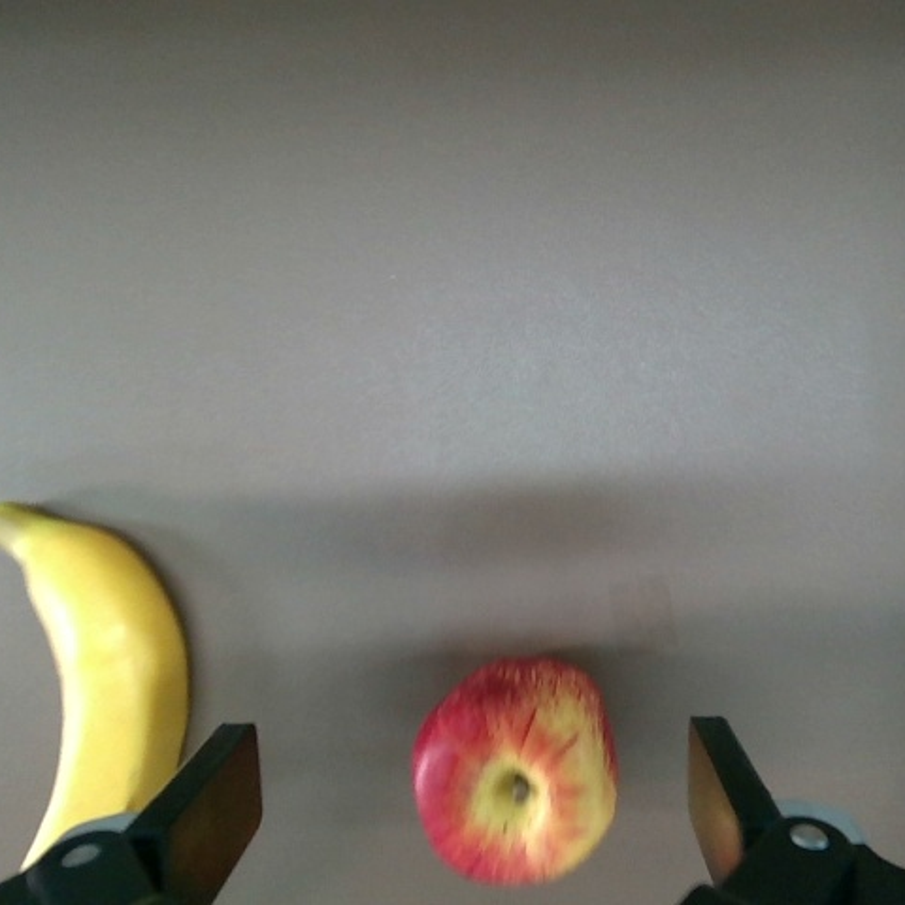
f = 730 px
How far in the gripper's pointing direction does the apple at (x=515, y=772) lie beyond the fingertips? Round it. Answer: About 3 in.
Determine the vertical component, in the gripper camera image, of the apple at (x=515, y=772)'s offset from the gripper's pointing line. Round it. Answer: Down by 2 in.
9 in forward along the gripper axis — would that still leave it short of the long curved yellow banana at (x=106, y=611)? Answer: Nope.
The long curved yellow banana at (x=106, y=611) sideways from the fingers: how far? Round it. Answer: Left by 6 in.
